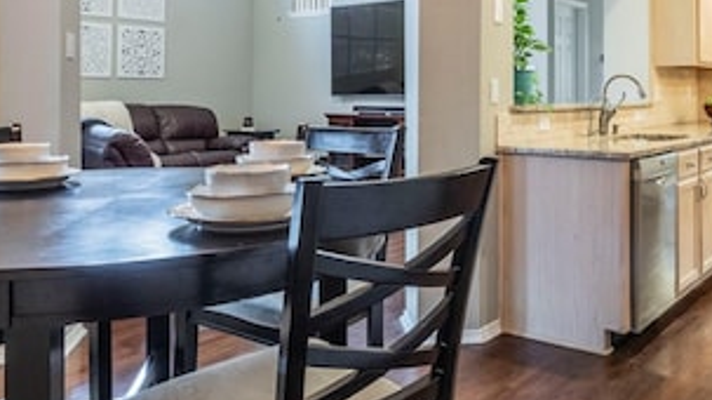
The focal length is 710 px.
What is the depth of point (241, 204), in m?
1.26
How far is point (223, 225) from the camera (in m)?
1.25
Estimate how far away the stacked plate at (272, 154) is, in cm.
186.2
